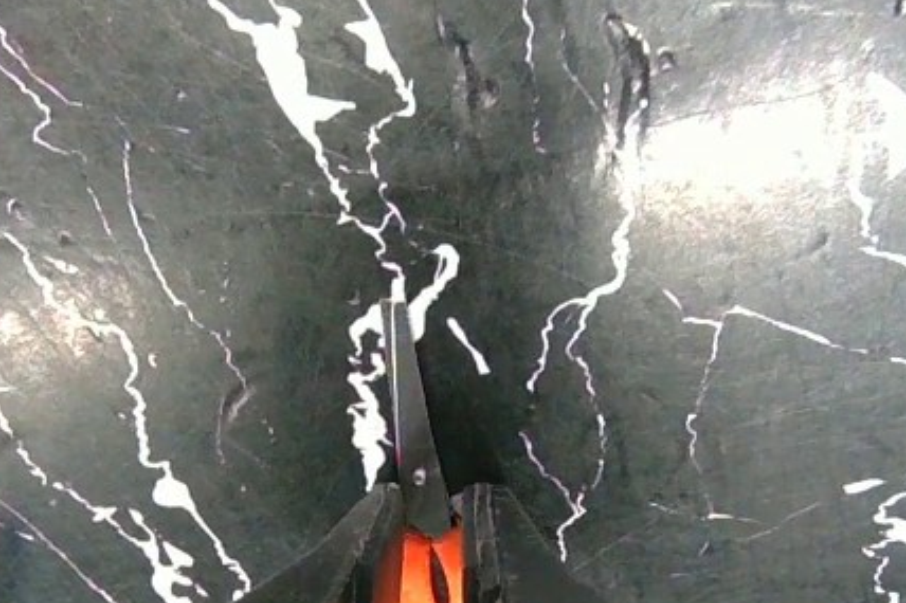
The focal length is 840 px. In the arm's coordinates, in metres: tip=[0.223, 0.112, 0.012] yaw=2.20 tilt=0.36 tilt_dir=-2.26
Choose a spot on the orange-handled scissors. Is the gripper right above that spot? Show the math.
Orange-handled scissors: at (430, 530)
Spot straight below the gripper: (433, 494)
Offset right in the picture ≈ 0.000 m
Offset up in the picture ≈ -0.009 m
Picture right, in the arm's axes = (cos(yaw), sin(yaw)) = (cos(2.20), sin(2.20)) = (-0.589, 0.808)
Picture up, in the arm's axes = (-sin(yaw), cos(yaw)) = (-0.808, -0.589)
Move = offset right × picture right + offset up × picture up = 0.000 × (-0.589, 0.808) + (-0.009) × (-0.808, -0.589) = (0.007, 0.005) m
Target = tip + move = (0.223, 0.112) + (0.007, 0.005) = (0.230, 0.117) m
Distance to move = √(0.007² + 0.005²) = 0.009 m
Lined up (within 0.02 m)? 0.009 < 0.02, so yes
